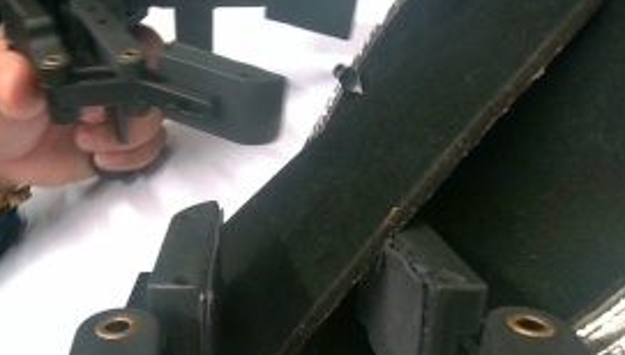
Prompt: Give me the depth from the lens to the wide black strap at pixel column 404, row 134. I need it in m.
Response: Estimated at 0.104 metres.

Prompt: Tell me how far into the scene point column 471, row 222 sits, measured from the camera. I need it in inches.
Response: 4.2 inches from the camera.

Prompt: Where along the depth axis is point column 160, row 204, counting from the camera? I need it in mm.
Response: Looks like 244 millimetres.

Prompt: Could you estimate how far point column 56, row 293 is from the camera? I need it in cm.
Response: Looks like 22.9 centimetres.

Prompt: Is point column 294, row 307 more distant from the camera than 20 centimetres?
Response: no

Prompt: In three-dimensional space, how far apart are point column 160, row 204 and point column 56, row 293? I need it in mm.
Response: They're about 67 millimetres apart.

